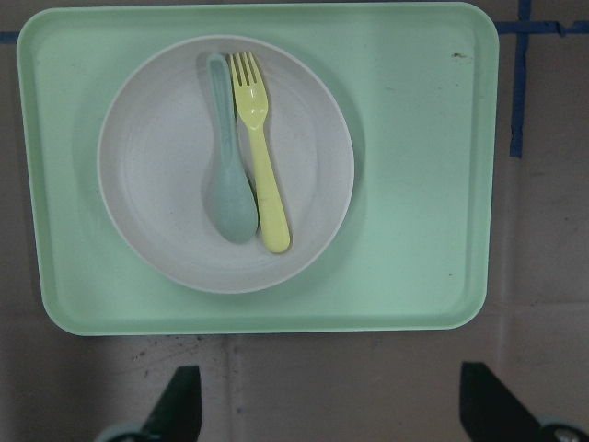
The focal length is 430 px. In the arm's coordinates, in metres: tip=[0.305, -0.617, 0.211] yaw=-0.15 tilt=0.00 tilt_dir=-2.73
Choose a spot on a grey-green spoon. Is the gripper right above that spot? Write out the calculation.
Grey-green spoon: pixel (234, 204)
Going straight down, the gripper lands at: (311, 265)
Error right in the picture ≈ -0.065 m
Error up in the picture ≈ 0.054 m
Picture right, in the arm's axes = (cos(yaw), sin(yaw)) = (cos(-0.15), sin(-0.15)) = (0.989, -0.149)
Picture up, in the arm's axes = (-sin(yaw), cos(yaw)) = (0.149, 0.989)
Move = error right × picture right + error up × picture up = -0.065 × (0.989, -0.149) + 0.054 × (0.149, 0.989) = (-0.056, 0.063) m
Goal = tip + move = (0.305, -0.617) + (-0.056, 0.063) = (0.249, -0.554) m
Distance to move = √((-0.056)² + 0.063²) = 0.084 m
Lined up (within 0.02 m)? 0.084 ≥ 0.02, so no
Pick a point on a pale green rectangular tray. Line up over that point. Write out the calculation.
Pale green rectangular tray: pixel (408, 69)
Going straight down, the gripper lands at: (311, 265)
Error right in the picture ≈ 0.080 m
Error up in the picture ≈ 0.163 m
Picture right, in the arm's axes = (cos(yaw), sin(yaw)) = (cos(-0.15), sin(-0.15)) = (0.989, -0.149)
Picture up, in the arm's axes = (-sin(yaw), cos(yaw)) = (0.149, 0.989)
Move = error right × picture right + error up × picture up = 0.080 × (0.989, -0.149) + 0.163 × (0.149, 0.989) = (0.103, 0.149) m
Goal = tip + move = (0.305, -0.617) + (0.103, 0.149) = (0.408, -0.468) m
Distance to move = √(0.103² + 0.149²) = 0.181 m
Lined up already (within 0.02 m)? 0.181 ≥ 0.02, so no
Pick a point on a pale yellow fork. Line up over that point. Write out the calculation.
Pale yellow fork: pixel (248, 87)
Going straight down, the gripper lands at: (311, 265)
Error right in the picture ≈ -0.048 m
Error up in the picture ≈ 0.146 m
Picture right, in the arm's axes = (cos(yaw), sin(yaw)) = (cos(-0.15), sin(-0.15)) = (0.989, -0.149)
Picture up, in the arm's axes = (-sin(yaw), cos(yaw)) = (0.149, 0.989)
Move = error right × picture right + error up × picture up = -0.048 × (0.989, -0.149) + 0.146 × (0.149, 0.989) = (-0.026, 0.152) m
Goal = tip + move = (0.305, -0.617) + (-0.026, 0.152) = (0.279, -0.465) m
Distance to move = √((-0.026)² + 0.152²) = 0.154 m
Lined up already (within 0.02 m)? 0.154 ≥ 0.02, so no
